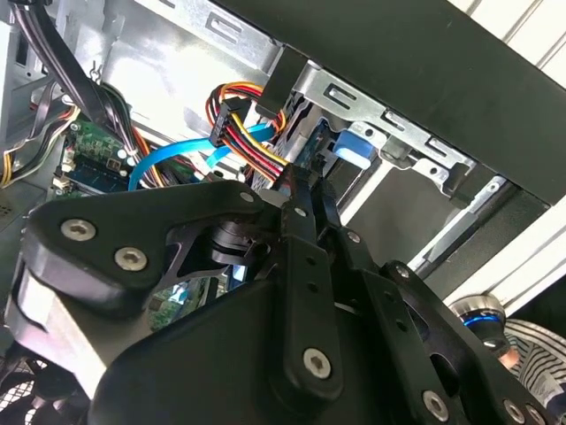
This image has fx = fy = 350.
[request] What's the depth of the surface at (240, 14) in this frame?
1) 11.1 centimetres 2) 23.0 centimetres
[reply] 1
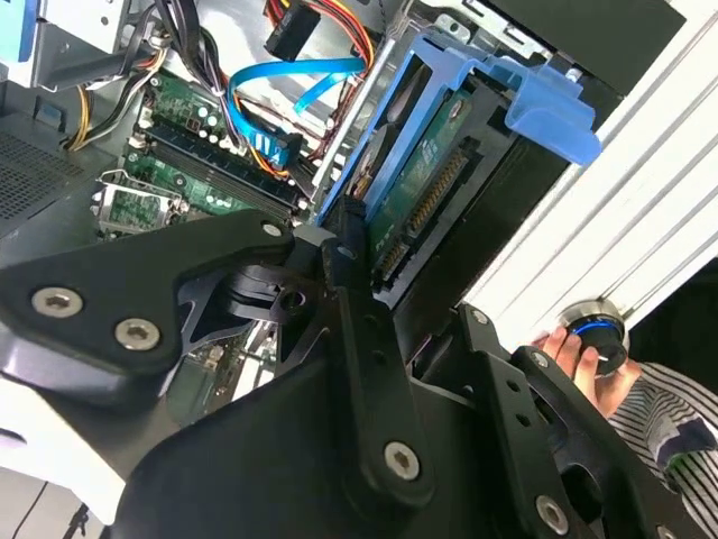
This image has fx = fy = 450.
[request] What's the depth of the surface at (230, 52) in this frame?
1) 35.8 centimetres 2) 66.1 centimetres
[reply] 1
